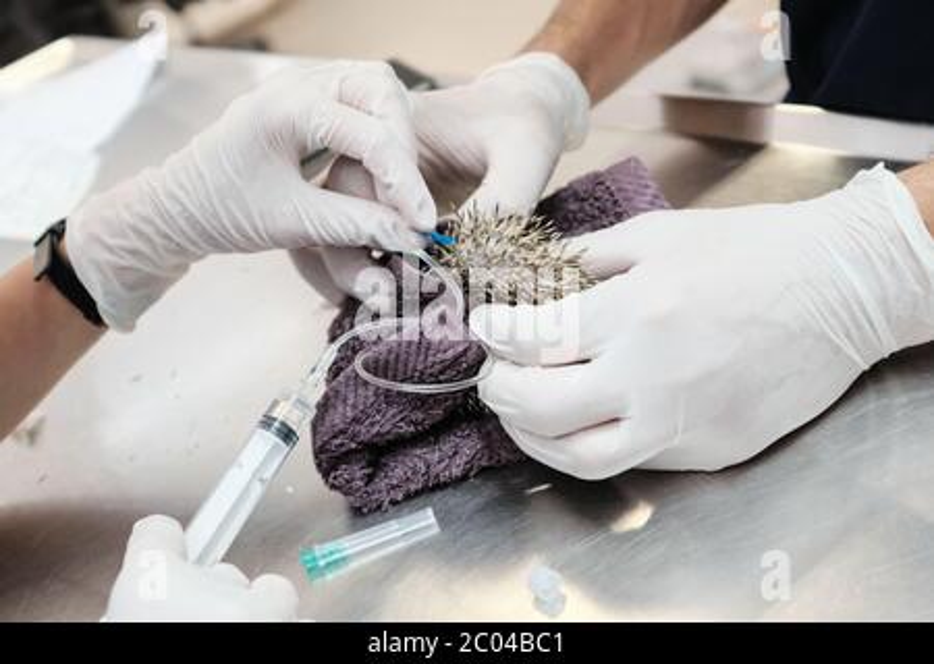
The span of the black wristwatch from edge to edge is 18 millimeters.
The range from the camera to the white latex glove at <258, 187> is 626 millimeters.
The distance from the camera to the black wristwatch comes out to 668 millimeters.
